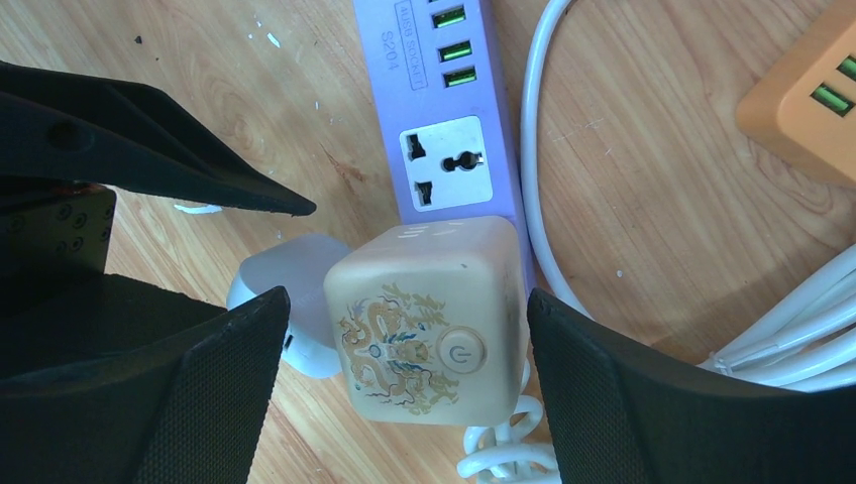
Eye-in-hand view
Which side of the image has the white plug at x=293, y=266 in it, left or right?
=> Left.
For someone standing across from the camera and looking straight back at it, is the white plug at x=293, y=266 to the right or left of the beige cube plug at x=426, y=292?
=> Right.
